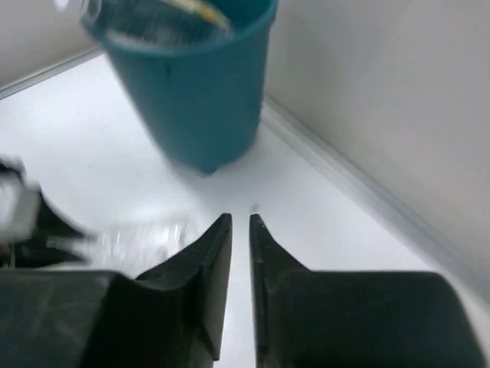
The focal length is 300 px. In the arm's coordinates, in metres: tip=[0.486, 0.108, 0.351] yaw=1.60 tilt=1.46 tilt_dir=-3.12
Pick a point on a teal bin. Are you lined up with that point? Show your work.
Teal bin: at (196, 93)
Going straight down, the gripper lands at: (243, 325)
Error right in the picture ≈ -0.060 m
Error up in the picture ≈ 0.227 m
Picture right, in the arm's axes = (cos(yaw), sin(yaw)) = (cos(1.60), sin(1.60)) = (-0.029, 1.000)
Picture up, in the arm's axes = (-sin(yaw), cos(yaw)) = (-1.000, -0.029)
Move = error right × picture right + error up × picture up = -0.060 × (-0.029, 1.000) + 0.227 × (-1.000, -0.029) = (-0.225, -0.067) m
New position = tip + move = (0.486, 0.108) + (-0.225, -0.067) = (0.261, 0.041) m
Length of the move = √((-0.225)² + (-0.067)²) = 0.235 m
Lined up (within 0.02 m)? 0.235 ≥ 0.02, so no
